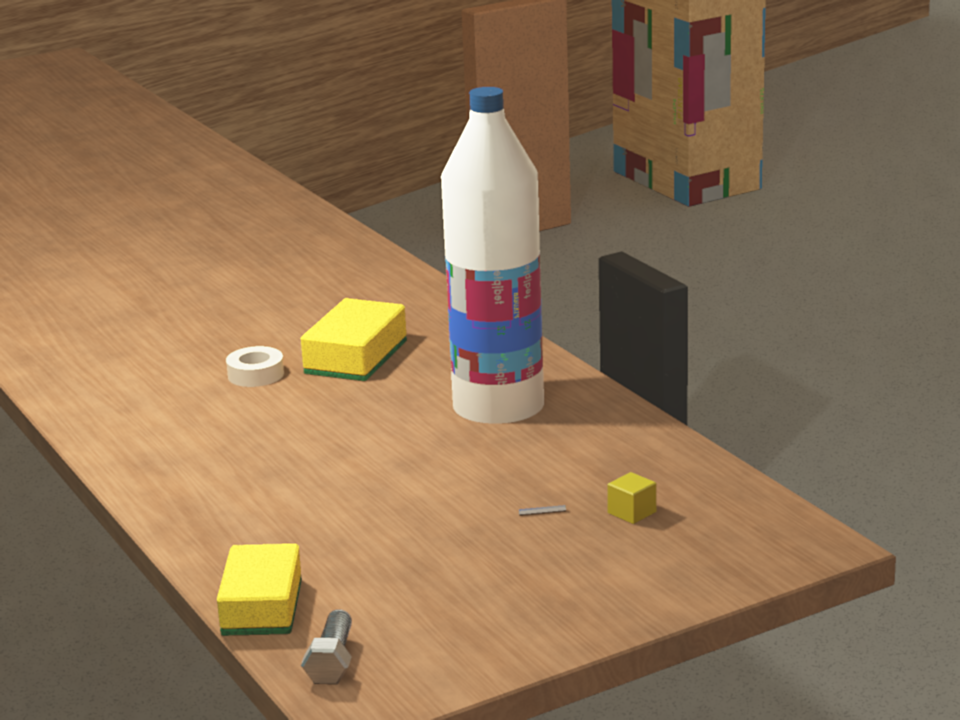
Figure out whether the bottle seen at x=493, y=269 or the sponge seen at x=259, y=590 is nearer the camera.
the sponge
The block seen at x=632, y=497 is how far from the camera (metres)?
1.65 meters
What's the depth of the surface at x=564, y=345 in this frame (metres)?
4.15 meters
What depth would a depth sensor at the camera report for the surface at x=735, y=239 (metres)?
4.68 meters
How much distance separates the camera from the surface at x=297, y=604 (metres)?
1.57 meters
